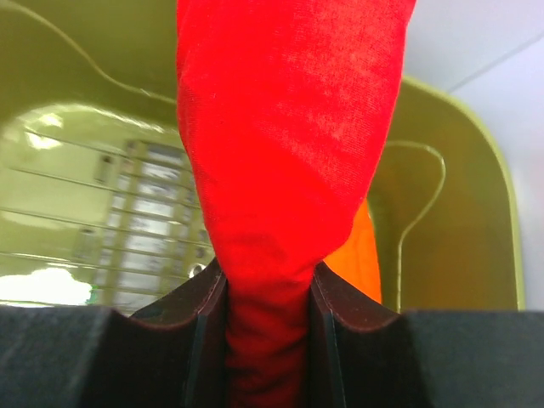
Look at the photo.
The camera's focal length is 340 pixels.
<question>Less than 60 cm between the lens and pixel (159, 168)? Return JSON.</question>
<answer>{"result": true}</answer>
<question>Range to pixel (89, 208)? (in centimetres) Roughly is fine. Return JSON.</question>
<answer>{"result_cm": 27}</answer>
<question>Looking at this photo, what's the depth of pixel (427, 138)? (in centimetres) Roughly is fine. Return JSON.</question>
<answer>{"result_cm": 27}</answer>
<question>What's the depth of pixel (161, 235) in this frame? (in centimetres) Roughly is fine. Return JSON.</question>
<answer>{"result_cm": 29}</answer>
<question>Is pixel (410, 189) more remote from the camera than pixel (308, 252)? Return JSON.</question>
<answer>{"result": true}</answer>
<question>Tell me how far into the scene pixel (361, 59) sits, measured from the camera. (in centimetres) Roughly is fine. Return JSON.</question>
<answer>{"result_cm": 9}</answer>
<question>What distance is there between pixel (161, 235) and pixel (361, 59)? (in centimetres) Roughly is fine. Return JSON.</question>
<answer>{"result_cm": 24}</answer>
